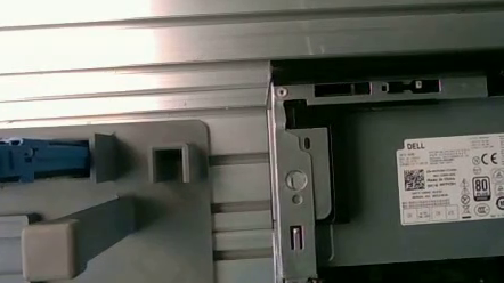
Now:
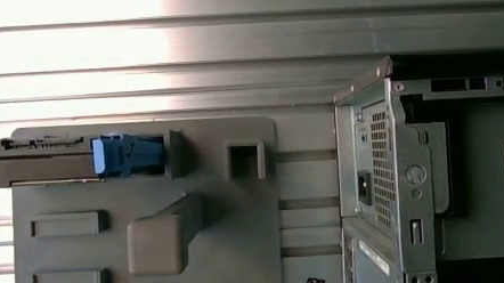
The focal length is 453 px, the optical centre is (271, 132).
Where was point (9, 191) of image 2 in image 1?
out of view
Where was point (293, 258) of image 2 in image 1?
[227, 261]
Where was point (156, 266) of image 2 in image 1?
[48, 271]
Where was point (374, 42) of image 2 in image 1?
[309, 45]
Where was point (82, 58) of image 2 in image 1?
[17, 61]
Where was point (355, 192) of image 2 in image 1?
hidden
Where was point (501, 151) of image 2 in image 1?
[391, 156]
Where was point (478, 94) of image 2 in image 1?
[363, 99]
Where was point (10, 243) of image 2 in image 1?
out of view
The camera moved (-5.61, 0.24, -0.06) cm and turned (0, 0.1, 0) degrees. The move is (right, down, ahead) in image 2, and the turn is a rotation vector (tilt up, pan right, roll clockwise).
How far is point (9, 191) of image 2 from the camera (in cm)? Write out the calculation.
In image 1: out of view, so can't triangulate
Depth ≈ 37.5 cm
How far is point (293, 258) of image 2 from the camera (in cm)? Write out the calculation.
In image 1: (227, 261)
Lens distortion: small
With the camera's turn undone = (227, 261) rotated by (0, -0.1, 0) degrees = (226, 261)
Disparity in x = 226 - 293 = -67 px
Pixels from centre = 226 - 271 = -45 px
Depth = (focal length · move right - pixels from centre · move ahead) / disparity = (453 · (-5.61) - (-45) · (-0.06)) / (-67) = (-2541.33 - 2.7) / (-67) = -2544.03 / (-67) = 38.0 cm
